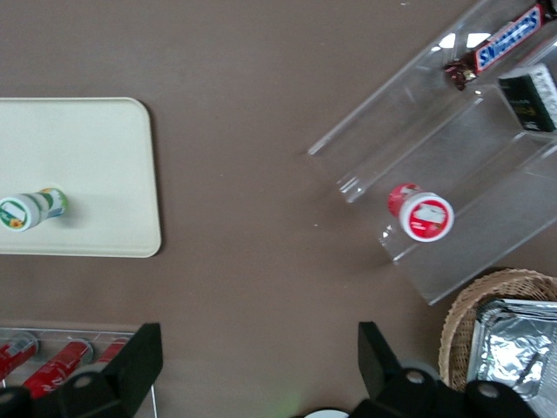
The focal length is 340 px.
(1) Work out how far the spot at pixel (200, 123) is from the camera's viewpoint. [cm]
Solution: The depth is 52.6 cm.
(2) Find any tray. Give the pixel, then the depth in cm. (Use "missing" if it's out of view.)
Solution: (96, 157), 54.9 cm
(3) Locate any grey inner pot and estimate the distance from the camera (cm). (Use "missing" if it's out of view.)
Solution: missing
